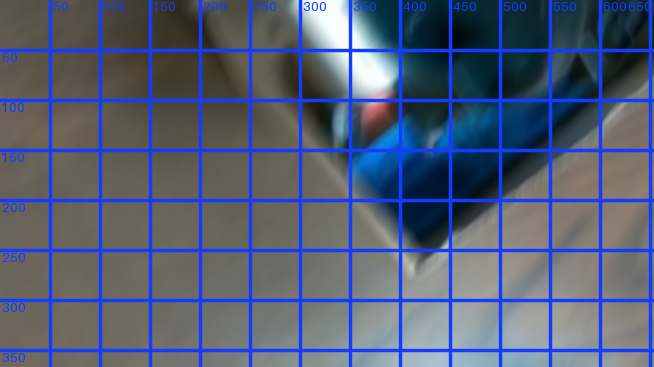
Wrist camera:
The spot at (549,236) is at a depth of 0.342 m.
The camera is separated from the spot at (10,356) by 0.333 m.
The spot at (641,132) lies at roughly 0.351 m from the camera.
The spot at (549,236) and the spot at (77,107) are 0.278 m apart.
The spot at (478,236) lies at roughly 0.342 m from the camera.
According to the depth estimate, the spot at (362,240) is 0.341 m from the camera.
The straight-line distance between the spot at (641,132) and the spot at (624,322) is 0.112 m.
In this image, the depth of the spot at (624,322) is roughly 0.335 m.
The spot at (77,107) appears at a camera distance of 0.352 m.
